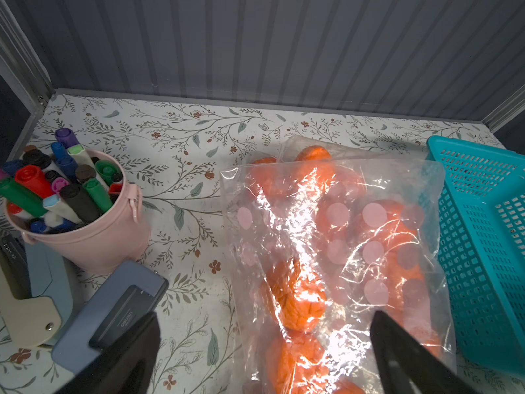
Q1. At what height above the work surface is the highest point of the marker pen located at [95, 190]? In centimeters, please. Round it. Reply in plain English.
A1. Its top is 14cm up.

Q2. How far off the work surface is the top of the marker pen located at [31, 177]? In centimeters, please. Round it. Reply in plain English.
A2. Its top is 15cm up.

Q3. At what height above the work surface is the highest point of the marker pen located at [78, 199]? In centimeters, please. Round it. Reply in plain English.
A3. It reaches 15cm.

